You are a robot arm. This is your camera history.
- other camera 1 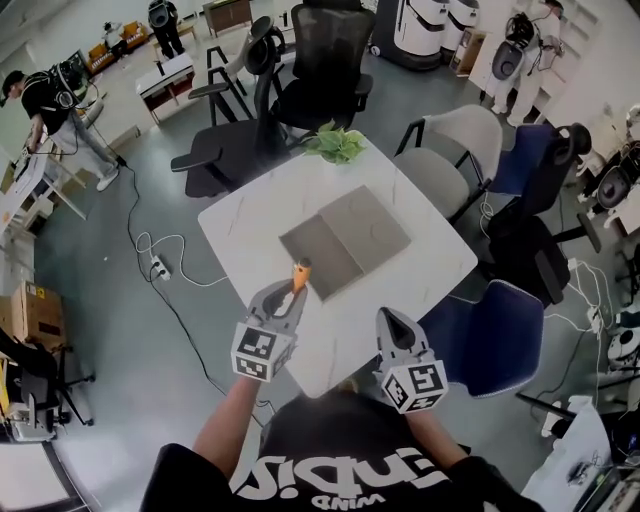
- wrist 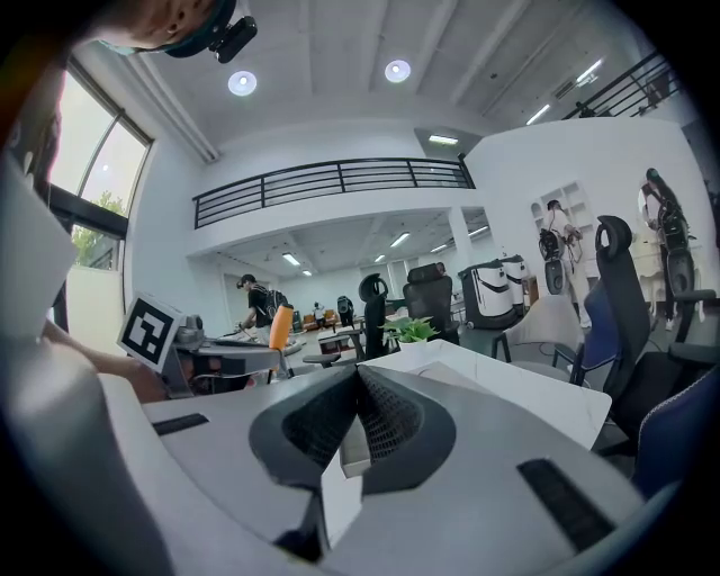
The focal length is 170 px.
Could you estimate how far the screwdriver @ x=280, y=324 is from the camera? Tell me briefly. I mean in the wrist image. The depth is 22 cm.
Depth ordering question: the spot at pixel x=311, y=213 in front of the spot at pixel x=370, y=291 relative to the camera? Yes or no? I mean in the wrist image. No
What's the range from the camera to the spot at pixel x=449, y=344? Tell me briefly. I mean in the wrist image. Maybe 67 cm.
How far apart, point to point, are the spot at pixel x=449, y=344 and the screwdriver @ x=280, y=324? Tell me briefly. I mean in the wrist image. It comes to 70 cm.
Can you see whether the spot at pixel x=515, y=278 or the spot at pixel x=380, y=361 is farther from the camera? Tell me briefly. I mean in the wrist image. That's the spot at pixel x=515, y=278.
